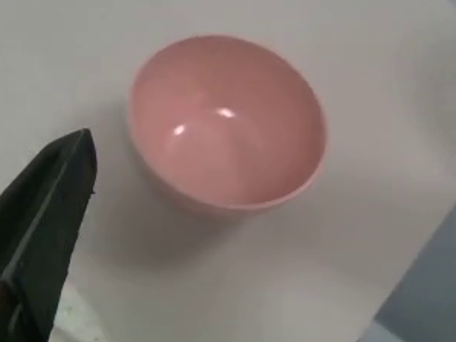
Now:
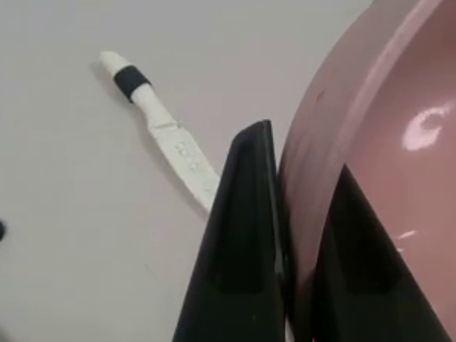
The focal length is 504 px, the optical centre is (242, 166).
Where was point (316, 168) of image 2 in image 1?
moved
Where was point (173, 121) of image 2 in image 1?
hidden
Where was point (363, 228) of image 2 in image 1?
on the gripper
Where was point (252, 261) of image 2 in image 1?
on the gripper
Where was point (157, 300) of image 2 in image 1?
out of view
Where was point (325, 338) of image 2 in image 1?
on the gripper
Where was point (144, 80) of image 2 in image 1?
out of view
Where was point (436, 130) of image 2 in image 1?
out of view
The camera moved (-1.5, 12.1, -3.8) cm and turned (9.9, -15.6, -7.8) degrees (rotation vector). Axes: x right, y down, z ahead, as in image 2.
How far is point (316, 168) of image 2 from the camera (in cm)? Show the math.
Match in image 1: it moved, so can't triangulate
Depth ≈ 8.2 cm
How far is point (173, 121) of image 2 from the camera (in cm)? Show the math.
Match in image 1: hidden, so can't triangulate
Depth ≈ 39.6 cm
